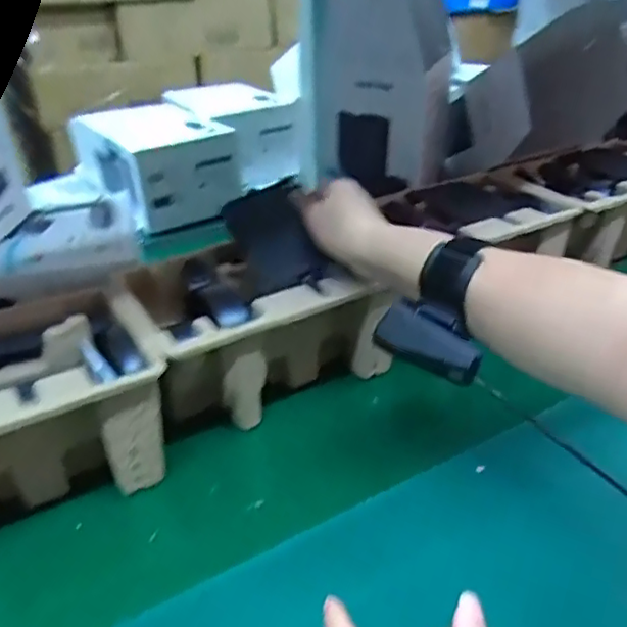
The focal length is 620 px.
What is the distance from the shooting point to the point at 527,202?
2.133 ft

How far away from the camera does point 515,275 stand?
1.293ft

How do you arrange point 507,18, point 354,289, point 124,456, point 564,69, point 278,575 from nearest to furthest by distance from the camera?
point 278,575
point 124,456
point 354,289
point 564,69
point 507,18

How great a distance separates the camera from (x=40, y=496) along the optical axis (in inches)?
17.50

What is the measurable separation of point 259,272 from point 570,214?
1.053 ft

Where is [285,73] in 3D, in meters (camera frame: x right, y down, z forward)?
(-0.052, -0.441, 1.139)

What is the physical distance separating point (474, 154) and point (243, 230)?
384 millimetres

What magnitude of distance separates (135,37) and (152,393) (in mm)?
1801

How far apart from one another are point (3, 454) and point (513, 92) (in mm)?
593

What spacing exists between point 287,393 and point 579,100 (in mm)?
668

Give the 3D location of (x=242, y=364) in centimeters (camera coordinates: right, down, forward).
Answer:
(-5.4, 3.9, 47.5)

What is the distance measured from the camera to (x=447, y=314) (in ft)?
1.364

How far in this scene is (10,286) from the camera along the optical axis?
0.543 meters

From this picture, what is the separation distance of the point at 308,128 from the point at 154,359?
23.94 inches

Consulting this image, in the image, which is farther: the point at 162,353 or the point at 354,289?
the point at 354,289

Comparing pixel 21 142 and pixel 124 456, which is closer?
pixel 124 456

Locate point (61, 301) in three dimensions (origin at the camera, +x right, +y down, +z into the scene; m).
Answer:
(-0.203, -0.009, 0.501)

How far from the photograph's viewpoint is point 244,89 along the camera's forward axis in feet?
3.438

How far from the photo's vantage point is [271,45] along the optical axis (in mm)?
2028

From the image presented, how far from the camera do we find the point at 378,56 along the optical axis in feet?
2.117

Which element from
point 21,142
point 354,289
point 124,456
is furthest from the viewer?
point 21,142

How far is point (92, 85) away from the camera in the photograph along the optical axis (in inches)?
76.13

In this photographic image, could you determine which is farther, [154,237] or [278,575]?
[154,237]
